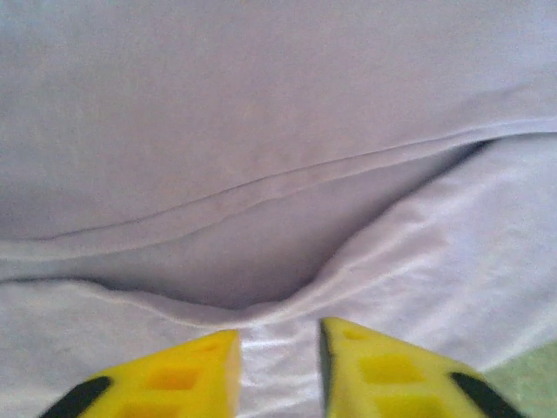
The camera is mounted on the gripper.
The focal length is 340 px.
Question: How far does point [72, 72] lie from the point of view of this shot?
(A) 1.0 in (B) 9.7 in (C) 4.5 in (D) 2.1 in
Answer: C

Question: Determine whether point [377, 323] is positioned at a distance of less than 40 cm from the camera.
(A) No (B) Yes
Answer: B

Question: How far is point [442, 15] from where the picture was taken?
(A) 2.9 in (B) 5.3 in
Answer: B

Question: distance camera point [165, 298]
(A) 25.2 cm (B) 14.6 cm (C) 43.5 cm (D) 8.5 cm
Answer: B

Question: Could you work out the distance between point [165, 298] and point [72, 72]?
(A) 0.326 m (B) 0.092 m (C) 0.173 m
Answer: B

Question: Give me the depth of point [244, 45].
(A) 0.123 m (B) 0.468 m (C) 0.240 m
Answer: A

